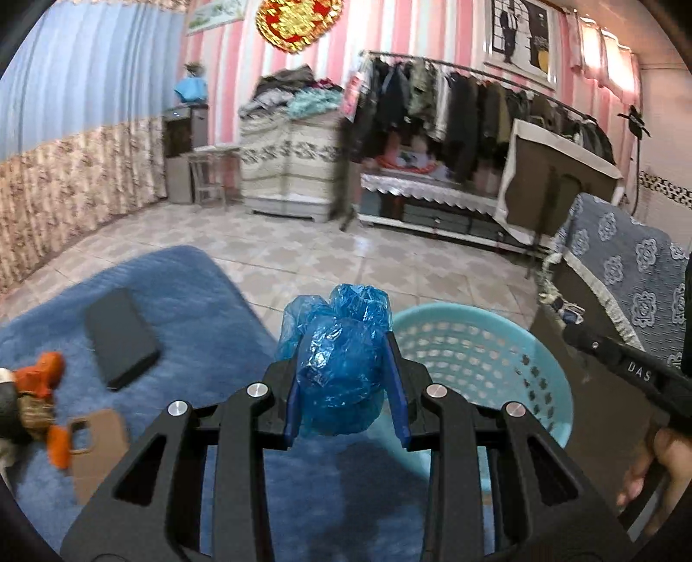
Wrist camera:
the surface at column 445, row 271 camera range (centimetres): 153
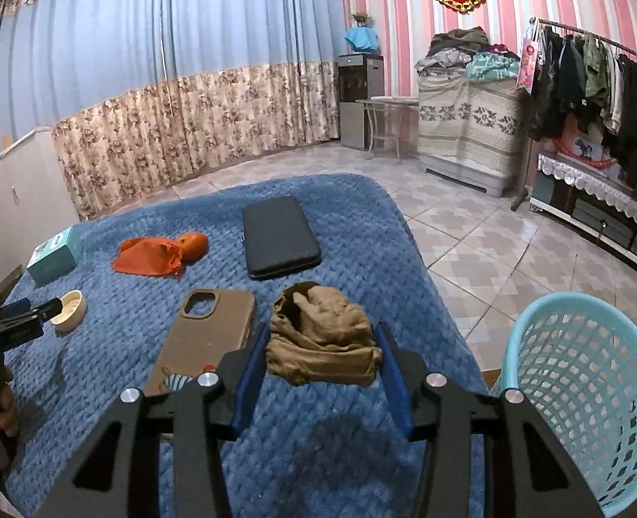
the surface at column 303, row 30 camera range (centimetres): 206
